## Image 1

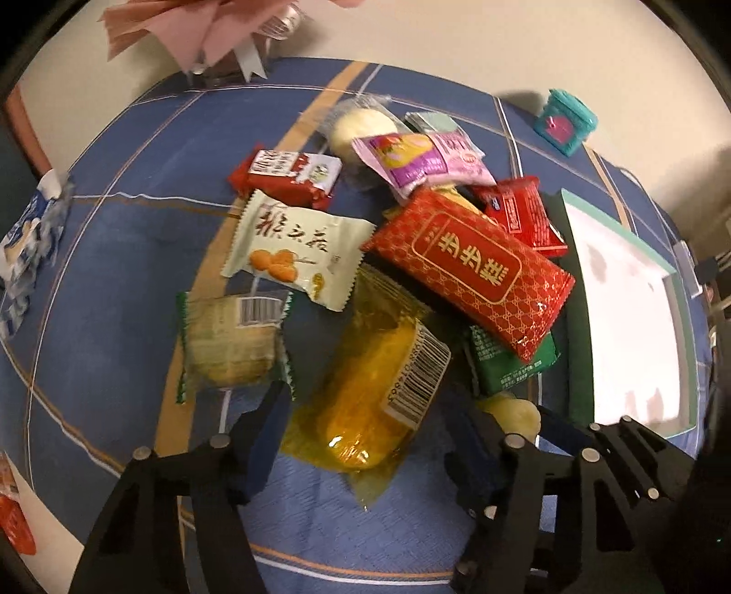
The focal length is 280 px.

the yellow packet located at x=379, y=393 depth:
0.114 m.
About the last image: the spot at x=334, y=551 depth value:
0.115 m.
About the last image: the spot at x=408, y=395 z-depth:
0.118 m.
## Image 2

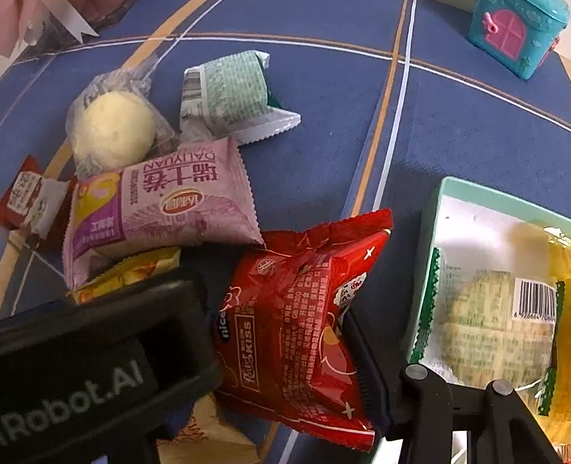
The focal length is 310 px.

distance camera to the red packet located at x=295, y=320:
0.087 m.
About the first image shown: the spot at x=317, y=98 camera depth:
0.255 m.
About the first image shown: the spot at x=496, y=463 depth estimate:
0.064 m.
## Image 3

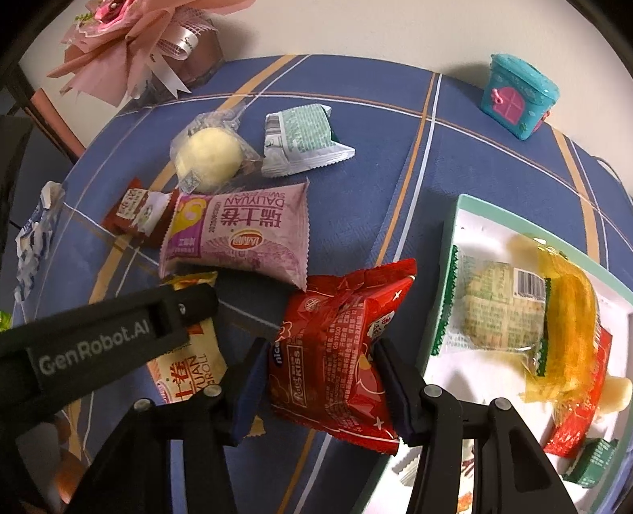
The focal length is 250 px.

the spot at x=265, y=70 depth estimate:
0.287 m.
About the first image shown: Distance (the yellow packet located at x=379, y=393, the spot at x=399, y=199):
0.119 m.
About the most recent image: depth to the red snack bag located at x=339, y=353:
0.084 m.
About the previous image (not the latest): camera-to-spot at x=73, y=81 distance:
0.234 m.
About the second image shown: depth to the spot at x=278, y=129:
0.162 m.
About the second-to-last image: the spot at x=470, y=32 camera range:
0.193 m.
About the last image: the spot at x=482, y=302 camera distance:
0.104 m.
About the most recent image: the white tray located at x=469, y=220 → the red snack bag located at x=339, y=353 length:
0.119 m.
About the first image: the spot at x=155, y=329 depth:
0.148 m.
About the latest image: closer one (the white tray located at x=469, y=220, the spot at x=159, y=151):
The white tray located at x=469, y=220.
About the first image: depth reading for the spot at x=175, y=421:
0.131 m.
